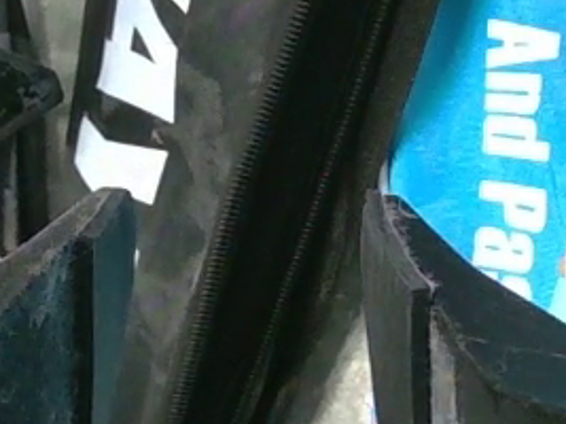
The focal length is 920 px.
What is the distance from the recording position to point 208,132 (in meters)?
0.26

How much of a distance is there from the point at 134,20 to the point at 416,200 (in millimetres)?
107

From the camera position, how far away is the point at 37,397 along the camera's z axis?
9.4 centimetres

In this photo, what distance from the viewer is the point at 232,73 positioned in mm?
249

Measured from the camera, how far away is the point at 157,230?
27.2 cm

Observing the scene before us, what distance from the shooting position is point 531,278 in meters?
0.22

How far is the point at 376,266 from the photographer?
120 millimetres

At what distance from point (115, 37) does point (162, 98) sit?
1.30 inches

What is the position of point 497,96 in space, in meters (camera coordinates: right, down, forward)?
(0.051, -0.028, 0.218)

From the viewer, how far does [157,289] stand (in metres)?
0.27

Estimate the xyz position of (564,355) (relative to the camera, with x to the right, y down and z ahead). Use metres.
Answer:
(0.024, 0.012, 0.081)

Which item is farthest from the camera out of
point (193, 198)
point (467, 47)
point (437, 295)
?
point (193, 198)

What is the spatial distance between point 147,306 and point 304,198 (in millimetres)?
67

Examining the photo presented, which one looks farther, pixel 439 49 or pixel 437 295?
pixel 439 49

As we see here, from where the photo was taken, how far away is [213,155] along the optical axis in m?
0.26

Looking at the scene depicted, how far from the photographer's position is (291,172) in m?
0.24

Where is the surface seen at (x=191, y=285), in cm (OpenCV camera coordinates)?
(-2.5, 2.0, 26.1)

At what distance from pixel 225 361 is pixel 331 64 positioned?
0.09 metres

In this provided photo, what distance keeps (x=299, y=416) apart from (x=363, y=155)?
0.09 m

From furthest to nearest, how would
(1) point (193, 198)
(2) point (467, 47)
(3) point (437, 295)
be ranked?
(1) point (193, 198), (2) point (467, 47), (3) point (437, 295)

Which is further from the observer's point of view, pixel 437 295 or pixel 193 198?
pixel 193 198

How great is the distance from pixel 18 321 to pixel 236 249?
15.3 centimetres
